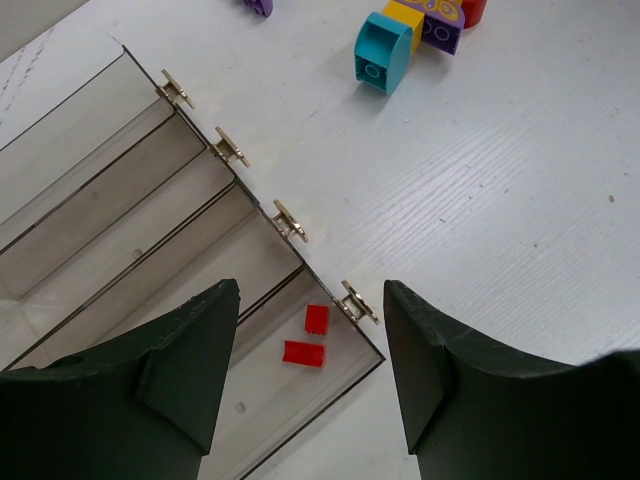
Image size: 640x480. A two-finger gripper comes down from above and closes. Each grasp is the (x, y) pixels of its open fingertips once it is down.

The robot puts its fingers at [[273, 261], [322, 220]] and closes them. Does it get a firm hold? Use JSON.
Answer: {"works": true}

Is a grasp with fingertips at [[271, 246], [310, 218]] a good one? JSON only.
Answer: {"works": true}

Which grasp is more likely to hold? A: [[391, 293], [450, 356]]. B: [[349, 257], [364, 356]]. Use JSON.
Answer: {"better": "B", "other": "misses"}

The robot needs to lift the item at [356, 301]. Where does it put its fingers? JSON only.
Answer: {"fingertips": [[337, 324], [374, 293]]}

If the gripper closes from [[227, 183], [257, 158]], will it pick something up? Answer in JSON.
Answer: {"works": true}

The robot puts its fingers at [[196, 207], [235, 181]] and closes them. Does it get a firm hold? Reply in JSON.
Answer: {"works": false, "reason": "finger_hits_object"}

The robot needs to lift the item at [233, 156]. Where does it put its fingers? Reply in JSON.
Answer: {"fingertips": [[214, 174], [250, 146]]}

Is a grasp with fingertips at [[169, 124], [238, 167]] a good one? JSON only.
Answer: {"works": false, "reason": "slips"}

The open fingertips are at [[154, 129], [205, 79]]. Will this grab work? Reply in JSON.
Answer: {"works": true}

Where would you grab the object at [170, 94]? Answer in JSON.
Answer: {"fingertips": [[170, 123], [199, 92]]}

